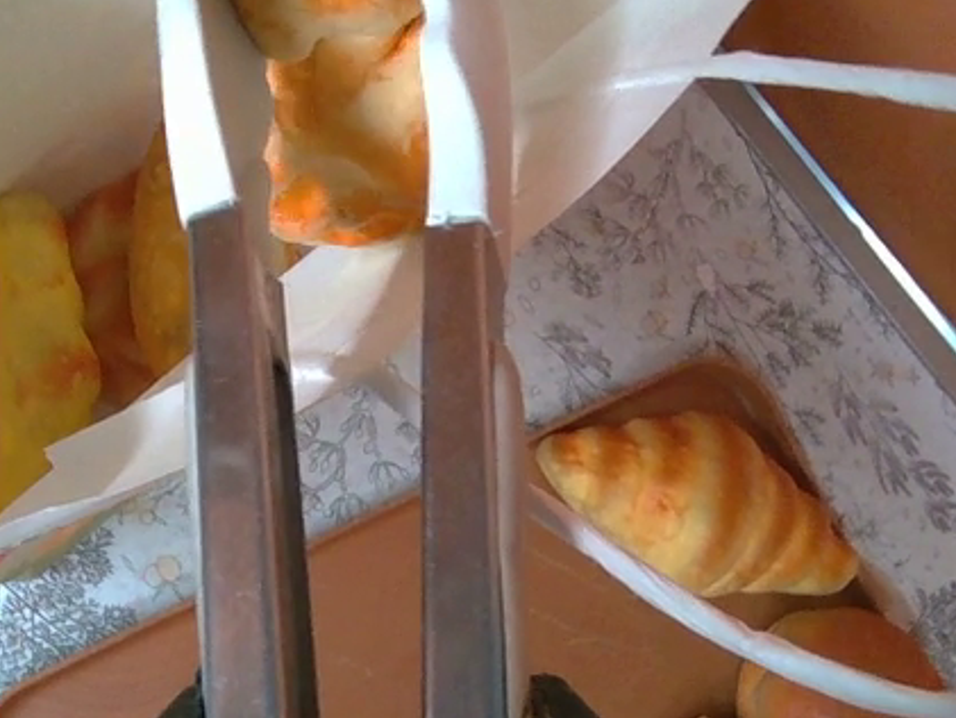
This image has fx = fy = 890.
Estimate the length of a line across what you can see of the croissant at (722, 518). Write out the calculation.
Real span ≈ 12.5 cm
Endpoints: (603, 427), (821, 594)
Span in the image = √((821 - 603)² + (594 - 427)²) = 275 px
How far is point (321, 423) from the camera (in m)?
0.38
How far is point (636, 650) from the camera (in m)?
0.39
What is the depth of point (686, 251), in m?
0.43
